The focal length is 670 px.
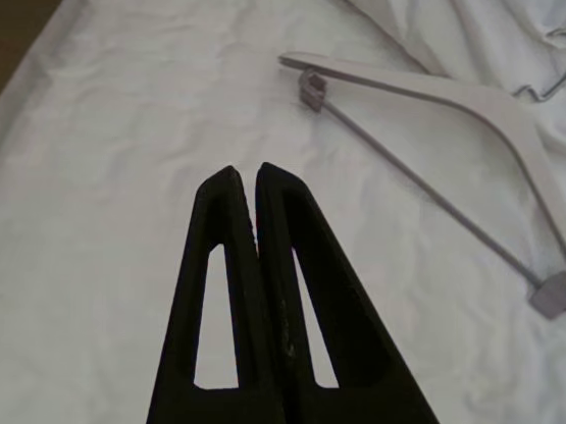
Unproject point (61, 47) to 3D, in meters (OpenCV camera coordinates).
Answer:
(-0.257, -0.192, 0.737)

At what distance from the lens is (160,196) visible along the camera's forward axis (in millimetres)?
657

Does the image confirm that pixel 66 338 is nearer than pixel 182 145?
Yes

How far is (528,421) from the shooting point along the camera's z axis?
0.613m

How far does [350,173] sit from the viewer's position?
0.731m

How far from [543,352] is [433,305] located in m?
0.108

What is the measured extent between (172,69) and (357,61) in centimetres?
22.7

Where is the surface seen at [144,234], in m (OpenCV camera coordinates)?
(-0.136, 0.022, 0.629)

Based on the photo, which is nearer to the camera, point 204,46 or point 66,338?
point 66,338

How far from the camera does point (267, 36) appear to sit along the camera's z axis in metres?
0.817

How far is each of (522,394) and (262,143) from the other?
35.4 centimetres

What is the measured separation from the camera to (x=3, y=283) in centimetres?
56.7

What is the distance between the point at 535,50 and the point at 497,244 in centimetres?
22.0

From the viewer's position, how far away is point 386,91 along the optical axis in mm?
795

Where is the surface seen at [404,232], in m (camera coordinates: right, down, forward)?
(0.122, 0.021, 0.704)

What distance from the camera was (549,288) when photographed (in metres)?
0.698

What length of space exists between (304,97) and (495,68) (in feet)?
0.688

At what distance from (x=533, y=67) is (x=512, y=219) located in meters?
0.170

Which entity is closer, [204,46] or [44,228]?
[44,228]

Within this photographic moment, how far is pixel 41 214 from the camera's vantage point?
614 mm

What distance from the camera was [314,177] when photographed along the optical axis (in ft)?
2.335
